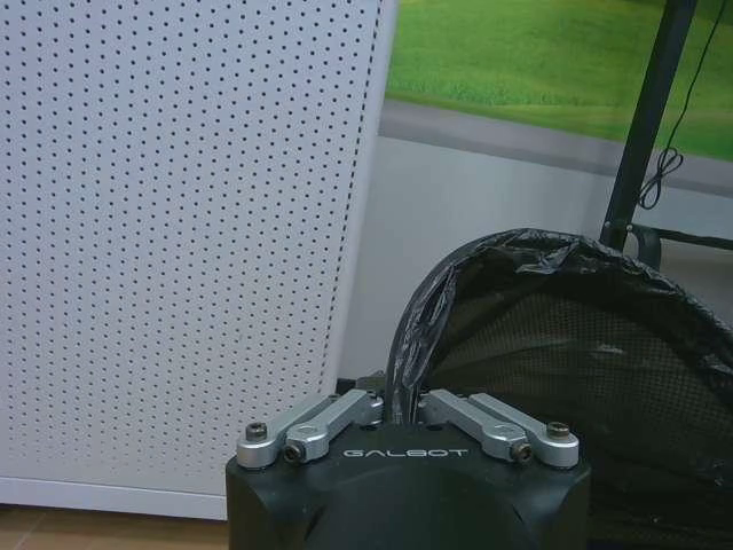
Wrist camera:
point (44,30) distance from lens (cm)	50
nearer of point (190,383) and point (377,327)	point (190,383)
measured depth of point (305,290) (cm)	60
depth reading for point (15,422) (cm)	60
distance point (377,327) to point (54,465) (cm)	73
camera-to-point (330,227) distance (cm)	58
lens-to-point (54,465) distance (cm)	62
